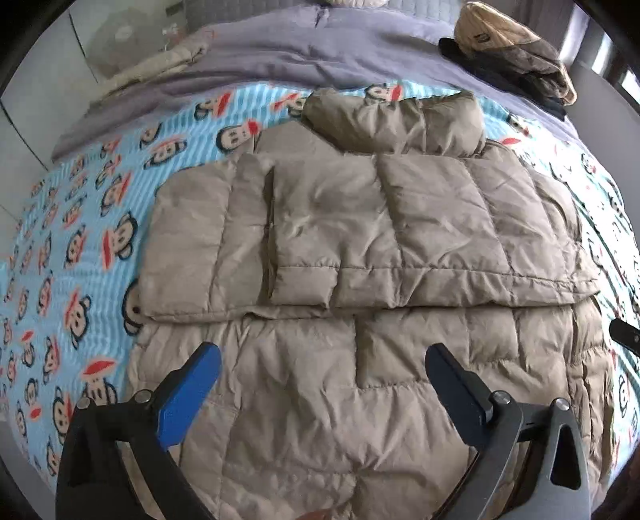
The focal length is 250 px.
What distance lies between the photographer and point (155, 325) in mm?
177

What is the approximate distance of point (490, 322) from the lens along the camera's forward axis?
16.6 centimetres

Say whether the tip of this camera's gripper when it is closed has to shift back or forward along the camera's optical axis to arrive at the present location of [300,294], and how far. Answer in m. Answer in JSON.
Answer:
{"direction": "forward", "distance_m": 0.040}

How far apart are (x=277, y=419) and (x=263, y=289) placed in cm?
9.5

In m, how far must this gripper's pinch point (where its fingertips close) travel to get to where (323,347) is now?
0.039

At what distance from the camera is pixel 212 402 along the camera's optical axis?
148 millimetres

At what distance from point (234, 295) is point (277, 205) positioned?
81 millimetres

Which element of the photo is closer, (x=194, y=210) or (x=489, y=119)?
(x=194, y=210)

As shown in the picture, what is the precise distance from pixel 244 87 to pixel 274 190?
0.299 m

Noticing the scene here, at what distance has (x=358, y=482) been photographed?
0.119 metres

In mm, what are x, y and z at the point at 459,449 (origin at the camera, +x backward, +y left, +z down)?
(-123, -95, 124)

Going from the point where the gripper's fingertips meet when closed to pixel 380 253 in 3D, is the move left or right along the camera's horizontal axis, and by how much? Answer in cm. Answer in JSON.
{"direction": "right", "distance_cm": 4.0}

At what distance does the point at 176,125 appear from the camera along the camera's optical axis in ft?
1.034

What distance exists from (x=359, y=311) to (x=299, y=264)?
0.055 meters

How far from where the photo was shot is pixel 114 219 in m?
0.248

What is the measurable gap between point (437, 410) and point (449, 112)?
301 mm

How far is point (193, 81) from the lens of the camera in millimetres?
370

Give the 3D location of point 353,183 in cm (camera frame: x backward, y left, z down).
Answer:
(-19.7, -2.4, -7.5)

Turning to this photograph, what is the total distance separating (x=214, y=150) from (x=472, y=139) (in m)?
0.330

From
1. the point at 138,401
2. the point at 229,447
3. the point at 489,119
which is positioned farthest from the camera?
the point at 489,119

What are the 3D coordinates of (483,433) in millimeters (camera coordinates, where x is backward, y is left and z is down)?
(-53, -49, 49)

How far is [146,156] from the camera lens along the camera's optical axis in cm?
29.3

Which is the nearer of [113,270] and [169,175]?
[113,270]

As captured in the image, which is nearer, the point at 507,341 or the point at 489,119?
the point at 507,341

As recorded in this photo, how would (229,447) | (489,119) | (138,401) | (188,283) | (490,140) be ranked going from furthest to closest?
(489,119), (490,140), (188,283), (229,447), (138,401)

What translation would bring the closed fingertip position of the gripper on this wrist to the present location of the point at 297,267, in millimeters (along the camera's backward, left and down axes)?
(-43, 19, -39)

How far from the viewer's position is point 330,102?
0.756ft
